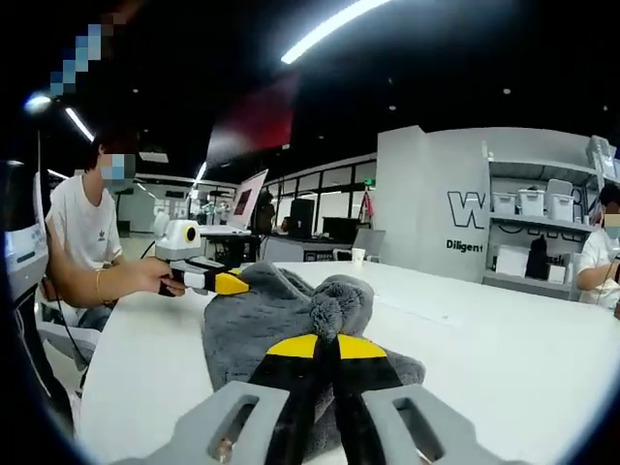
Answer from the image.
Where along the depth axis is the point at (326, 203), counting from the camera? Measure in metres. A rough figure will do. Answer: approximately 4.78 metres
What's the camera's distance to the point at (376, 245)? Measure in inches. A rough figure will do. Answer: approximately 103 inches
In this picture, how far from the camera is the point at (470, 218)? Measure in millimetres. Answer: approximately 2087 millimetres
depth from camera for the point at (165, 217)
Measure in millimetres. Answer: approximately 264 millimetres
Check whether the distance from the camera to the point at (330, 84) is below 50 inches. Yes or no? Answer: no
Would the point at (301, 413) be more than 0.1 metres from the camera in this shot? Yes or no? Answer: no
